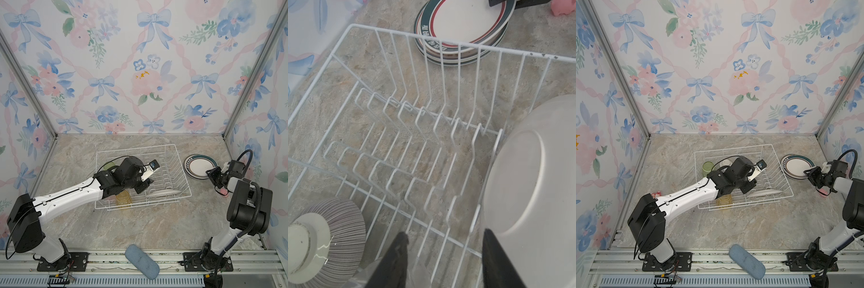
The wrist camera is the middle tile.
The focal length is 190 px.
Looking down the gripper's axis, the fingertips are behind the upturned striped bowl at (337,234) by 10 centimeters.
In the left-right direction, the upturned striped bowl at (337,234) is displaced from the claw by 12 centimeters to the left.
